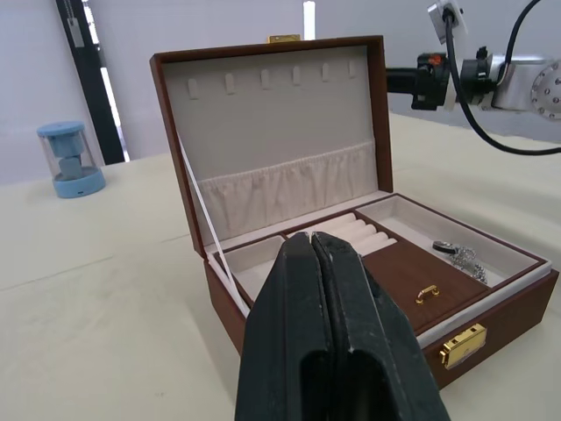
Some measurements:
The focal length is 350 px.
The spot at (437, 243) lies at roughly 31.4 centimetres from the camera.
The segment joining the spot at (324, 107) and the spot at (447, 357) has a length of 24.4 centimetres.
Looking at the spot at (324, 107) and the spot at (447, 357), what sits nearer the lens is the spot at (447, 357).
